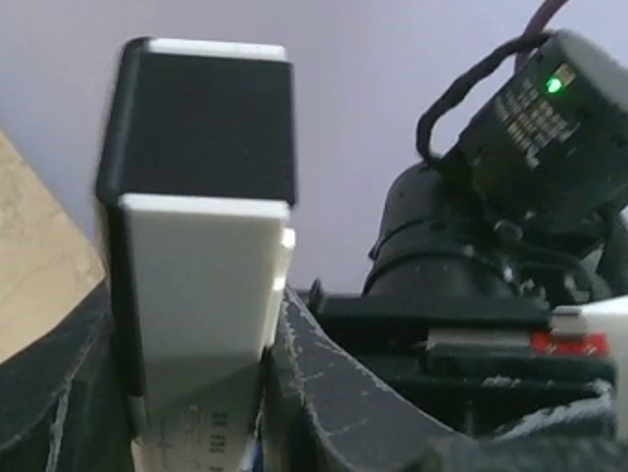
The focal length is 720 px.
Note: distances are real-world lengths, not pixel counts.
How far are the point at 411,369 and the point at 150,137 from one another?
15.1 centimetres

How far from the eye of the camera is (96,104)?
75.8 cm

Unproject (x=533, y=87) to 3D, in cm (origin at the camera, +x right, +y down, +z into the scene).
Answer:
(7.6, -5.2, 25.5)

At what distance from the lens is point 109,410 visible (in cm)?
10.0

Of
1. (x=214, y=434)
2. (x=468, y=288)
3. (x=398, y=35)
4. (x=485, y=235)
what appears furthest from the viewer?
(x=398, y=35)

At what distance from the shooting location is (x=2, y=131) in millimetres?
766

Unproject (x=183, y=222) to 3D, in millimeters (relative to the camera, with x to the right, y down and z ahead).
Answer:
(-15, -2, 80)

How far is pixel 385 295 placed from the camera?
232mm

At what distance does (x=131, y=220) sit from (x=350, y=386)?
3.4 centimetres

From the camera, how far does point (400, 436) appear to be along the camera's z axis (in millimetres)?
75

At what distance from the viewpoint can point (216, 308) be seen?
3.76 inches

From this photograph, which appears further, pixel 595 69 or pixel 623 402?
pixel 595 69

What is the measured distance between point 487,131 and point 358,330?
3.68 inches

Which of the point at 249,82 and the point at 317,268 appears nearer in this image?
the point at 249,82

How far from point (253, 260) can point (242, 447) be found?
0.06 meters

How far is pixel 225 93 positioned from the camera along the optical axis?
0.09 meters

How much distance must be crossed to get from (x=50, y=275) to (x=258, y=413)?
0.62 m

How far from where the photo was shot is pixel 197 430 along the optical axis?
0.420 ft

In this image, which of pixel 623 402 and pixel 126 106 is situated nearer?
pixel 126 106

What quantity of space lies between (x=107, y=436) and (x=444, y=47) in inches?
26.90

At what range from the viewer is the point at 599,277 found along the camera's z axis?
0.31 m

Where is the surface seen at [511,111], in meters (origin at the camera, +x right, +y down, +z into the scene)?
(0.070, -0.045, 0.261)

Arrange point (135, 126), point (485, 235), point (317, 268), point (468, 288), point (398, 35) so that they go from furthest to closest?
point (317, 268) > point (398, 35) > point (485, 235) > point (468, 288) > point (135, 126)
